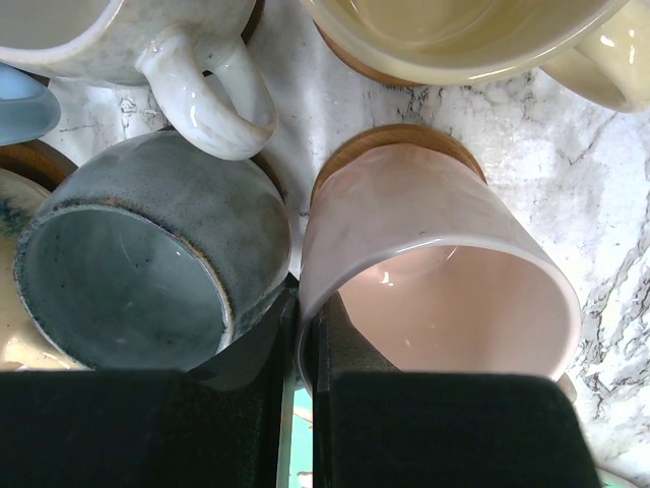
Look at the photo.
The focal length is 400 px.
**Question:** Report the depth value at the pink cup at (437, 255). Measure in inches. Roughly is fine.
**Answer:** Estimated at 8 inches.

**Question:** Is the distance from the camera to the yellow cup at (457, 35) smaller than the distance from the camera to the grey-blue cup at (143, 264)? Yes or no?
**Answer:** Yes

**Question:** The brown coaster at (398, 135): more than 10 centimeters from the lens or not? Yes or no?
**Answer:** Yes

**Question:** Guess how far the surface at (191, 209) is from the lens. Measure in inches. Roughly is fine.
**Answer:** 5 inches or so.

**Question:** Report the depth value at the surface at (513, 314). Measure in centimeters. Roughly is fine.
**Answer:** Roughly 15 centimeters from the viewpoint.

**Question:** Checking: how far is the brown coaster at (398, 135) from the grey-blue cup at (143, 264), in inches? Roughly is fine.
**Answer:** Looks like 6 inches.

